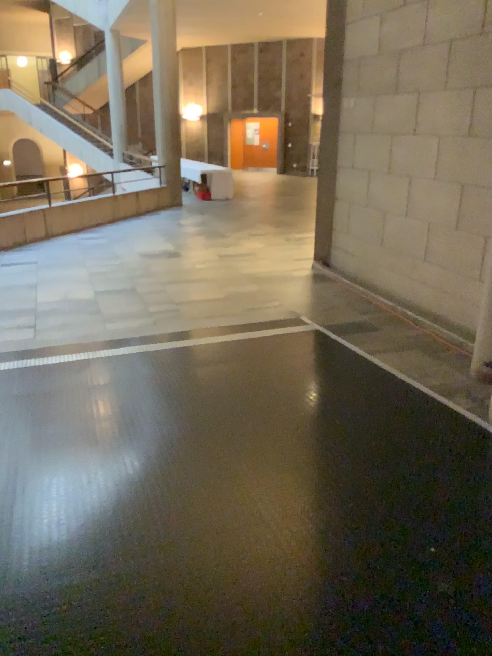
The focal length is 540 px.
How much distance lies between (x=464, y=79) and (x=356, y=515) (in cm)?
390

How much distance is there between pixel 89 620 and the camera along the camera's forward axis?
5.79 ft

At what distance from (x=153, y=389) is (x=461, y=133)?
340cm

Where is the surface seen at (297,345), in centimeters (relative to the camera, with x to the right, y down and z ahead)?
(42, 20, 436)

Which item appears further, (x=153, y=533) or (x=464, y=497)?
(x=464, y=497)

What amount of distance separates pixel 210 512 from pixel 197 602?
0.50 m

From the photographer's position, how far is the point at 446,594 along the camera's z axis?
6.07ft

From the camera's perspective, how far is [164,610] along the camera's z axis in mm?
1804

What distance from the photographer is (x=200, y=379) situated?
3.73 metres

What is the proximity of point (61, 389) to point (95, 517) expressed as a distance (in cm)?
150

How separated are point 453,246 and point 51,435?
3762mm

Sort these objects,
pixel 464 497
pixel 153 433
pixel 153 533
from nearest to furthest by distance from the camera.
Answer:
pixel 153 533 → pixel 464 497 → pixel 153 433

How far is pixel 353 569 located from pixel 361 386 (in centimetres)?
172

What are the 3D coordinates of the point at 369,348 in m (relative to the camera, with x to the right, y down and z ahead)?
(1.03, 0.23, 4.46)

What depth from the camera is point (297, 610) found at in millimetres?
1796

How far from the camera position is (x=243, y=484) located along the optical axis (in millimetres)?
2508

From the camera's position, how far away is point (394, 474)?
2568 mm

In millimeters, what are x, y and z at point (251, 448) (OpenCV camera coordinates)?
(32, 670, 2824)

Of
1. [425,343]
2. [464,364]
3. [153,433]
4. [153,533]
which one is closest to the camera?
[153,533]

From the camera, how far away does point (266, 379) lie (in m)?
3.70

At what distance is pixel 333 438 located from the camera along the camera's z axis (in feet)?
9.56

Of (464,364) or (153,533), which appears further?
(464,364)

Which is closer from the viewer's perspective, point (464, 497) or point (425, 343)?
point (464, 497)
